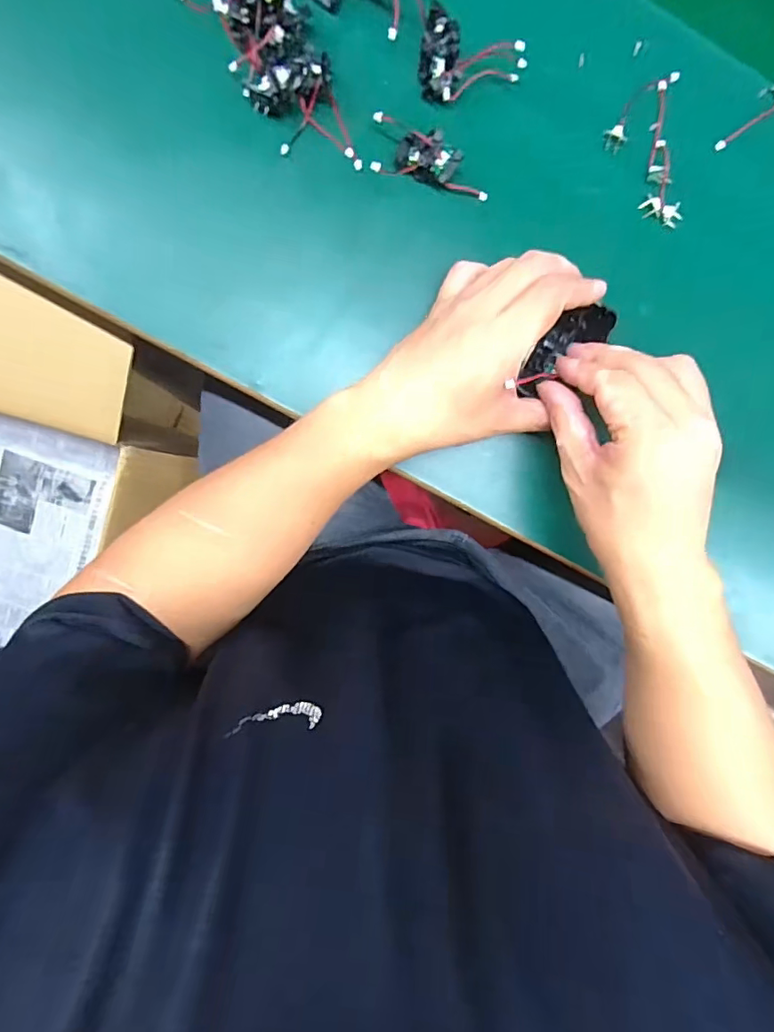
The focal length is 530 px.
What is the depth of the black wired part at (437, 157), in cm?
33.8
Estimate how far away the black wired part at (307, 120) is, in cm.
33.2
